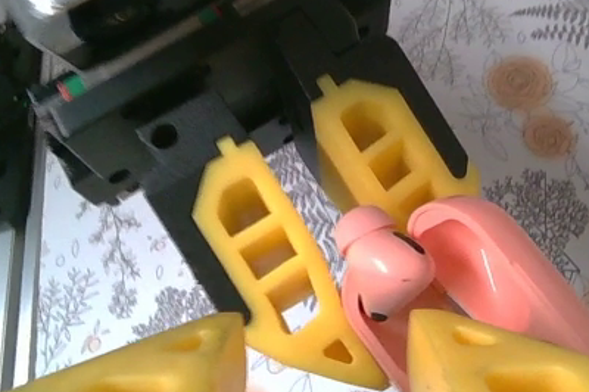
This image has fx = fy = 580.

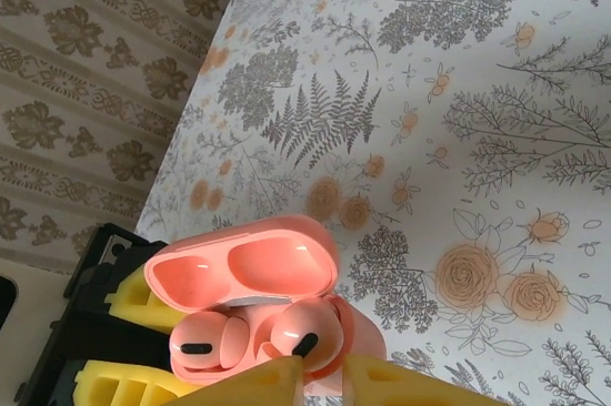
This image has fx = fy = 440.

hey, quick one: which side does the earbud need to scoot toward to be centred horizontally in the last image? right
